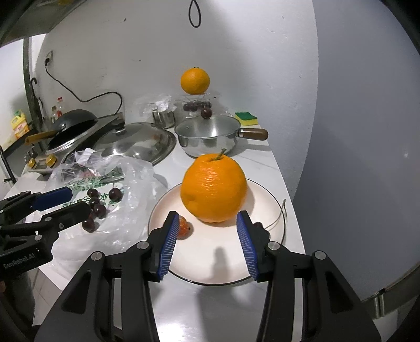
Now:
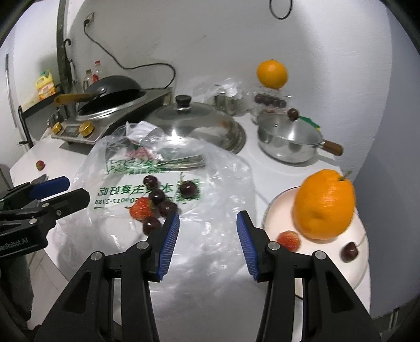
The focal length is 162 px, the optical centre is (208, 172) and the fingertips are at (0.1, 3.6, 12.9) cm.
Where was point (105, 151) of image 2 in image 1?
[62, 176]
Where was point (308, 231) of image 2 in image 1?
[197, 215]
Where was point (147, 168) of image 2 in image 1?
[92, 184]
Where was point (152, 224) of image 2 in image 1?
[87, 223]
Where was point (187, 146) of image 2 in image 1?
[111, 161]
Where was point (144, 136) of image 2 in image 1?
[86, 160]
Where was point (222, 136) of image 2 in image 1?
[152, 147]
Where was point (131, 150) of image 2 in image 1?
[81, 172]
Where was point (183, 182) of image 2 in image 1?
[111, 189]
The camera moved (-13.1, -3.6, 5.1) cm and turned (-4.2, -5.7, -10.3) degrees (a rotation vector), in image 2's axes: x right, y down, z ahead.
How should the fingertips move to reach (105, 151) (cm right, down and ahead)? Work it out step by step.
Match in image 1: (62, 176)
Lens distortion: too large to triangulate
Depth by eye ≈ 24.5 cm
Right of the camera ≈ -18.4 cm
Down from the camera ≈ -3.6 cm
From the fingertips = (right, down, depth) − fingertips = (-18.4, -3.6, 24.5) − (0.1, 3.6, 12.9) = (-18.5, -7.2, 11.6) cm
If I closed now, would that point be between the fingertips? no
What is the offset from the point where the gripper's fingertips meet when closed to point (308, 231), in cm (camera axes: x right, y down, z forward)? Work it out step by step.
Match in image 1: (197, 215)
Lens distortion: too large to triangulate
Depth by eye ≈ 16.4 cm
Right of the camera ≈ 12.6 cm
Down from the camera ≈ 7.4 cm
From the fingertips = (right, down, depth) − fingertips = (12.6, 7.4, 16.4) − (0.1, 3.6, 12.9) = (12.5, 3.8, 3.5) cm
If I closed now, would that point be between the fingertips? no
